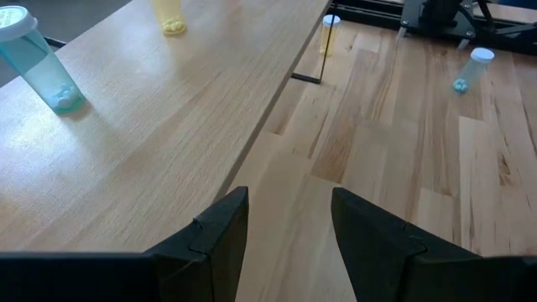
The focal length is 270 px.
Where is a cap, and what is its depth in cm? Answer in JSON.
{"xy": [482, 54], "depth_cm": 37.5}
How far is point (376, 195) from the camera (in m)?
0.32
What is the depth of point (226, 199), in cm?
9.0
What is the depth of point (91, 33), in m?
0.25
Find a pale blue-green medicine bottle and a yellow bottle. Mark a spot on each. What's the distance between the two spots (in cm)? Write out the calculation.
Pale blue-green medicine bottle: pixel (27, 51), depth ~ 15.9 cm
Yellow bottle: pixel (166, 19), depth ~ 24.3 cm
Offset across the image ~ 7.9 cm
Depth offset = 24.3 - 15.9 = 8.4 cm
Straight-line distance = sqrt(offset across the image**2 + depth offset**2) = sqrt(7.9**2 + 8.4**2) = 11.5 cm
